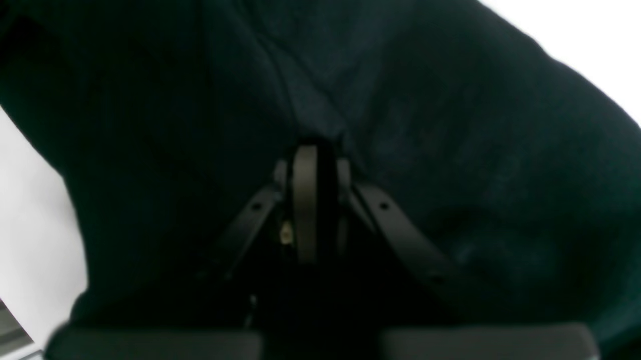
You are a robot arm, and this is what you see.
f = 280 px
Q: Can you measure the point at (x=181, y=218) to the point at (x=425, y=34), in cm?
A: ~15.5 cm
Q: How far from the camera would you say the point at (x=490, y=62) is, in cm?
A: ~12.9 cm
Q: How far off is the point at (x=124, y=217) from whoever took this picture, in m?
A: ~0.146 m
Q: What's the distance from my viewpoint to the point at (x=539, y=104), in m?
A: ~0.129 m
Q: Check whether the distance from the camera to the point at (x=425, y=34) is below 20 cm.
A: yes
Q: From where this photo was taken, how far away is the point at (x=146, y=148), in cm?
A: ~14.4 cm
